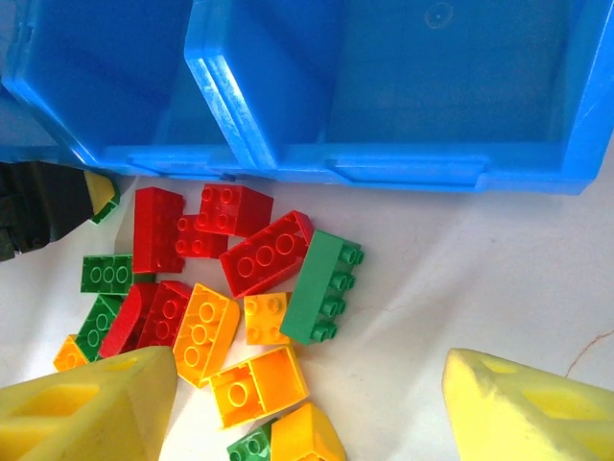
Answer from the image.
Operator: Teleop here, how wide is the red lego at pixel 265,259 so I can set the jaws?
(A) 2 centimetres
(B) 3 centimetres
Robot: B
Operator: What's the depth of the long green brick at pixel 324,278 in this frame?
(A) 43 centimetres
(B) 21 centimetres
Robot: B
Operator: how long the long green brick at pixel 324,278 is?
(A) 2 centimetres
(B) 4 centimetres
(C) 6 centimetres
(D) 1 centimetre
Robot: C
